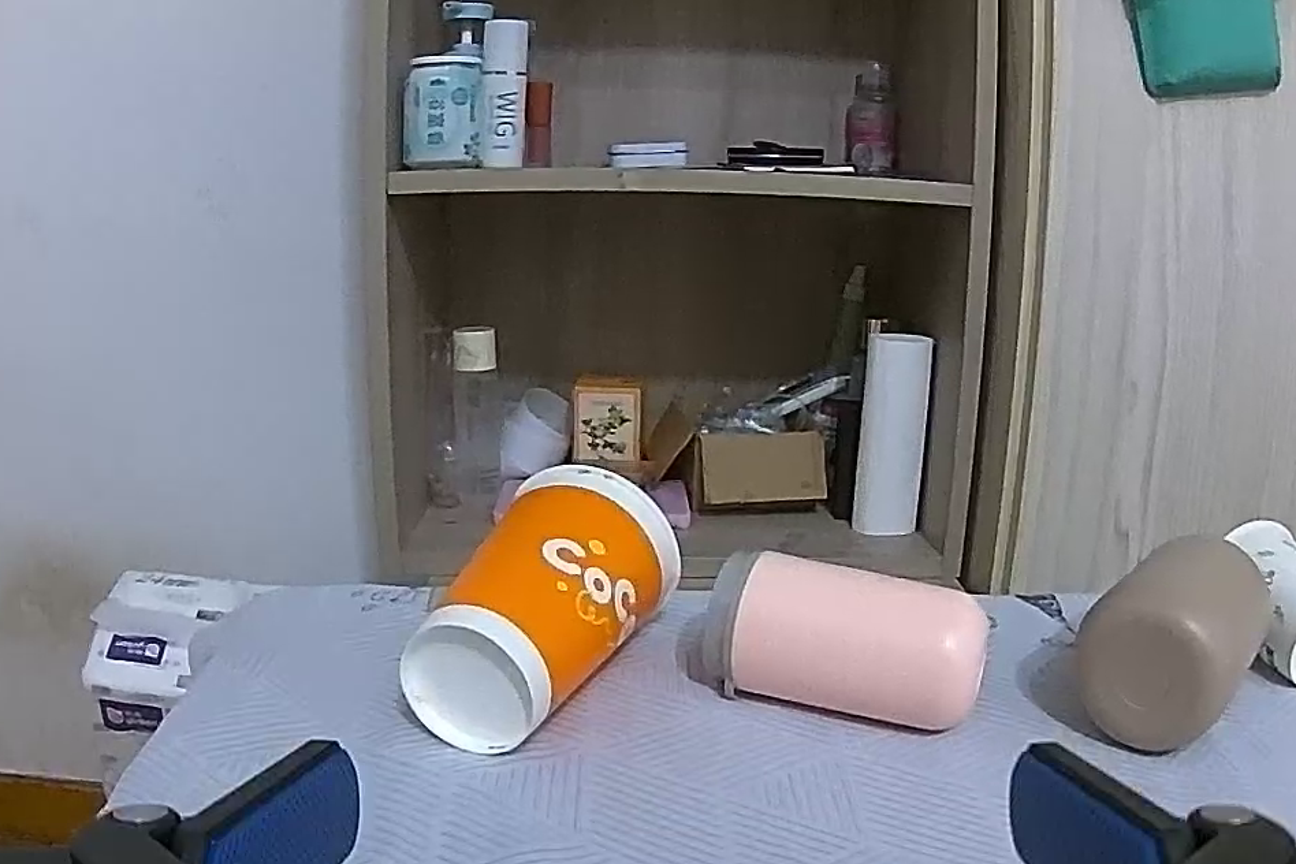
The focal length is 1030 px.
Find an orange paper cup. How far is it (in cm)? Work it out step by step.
Pixel: (580, 561)
Edges: (477, 551), (596, 670)
Apparent size = √((596 − 477)² + (670 − 551)²) = 168 px
Physical size ≈ 7.0 cm
Distance from the camera = focal length × physical size / apparent size = 1030 × 7.0 / 168 = 42.9 cm
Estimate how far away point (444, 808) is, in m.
0.358
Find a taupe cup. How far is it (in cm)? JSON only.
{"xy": [1165, 652], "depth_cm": 38.2}
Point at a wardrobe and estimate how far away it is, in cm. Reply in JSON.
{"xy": [1257, 308], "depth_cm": 73.7}
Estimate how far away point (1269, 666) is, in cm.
48.2
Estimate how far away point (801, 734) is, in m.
0.423
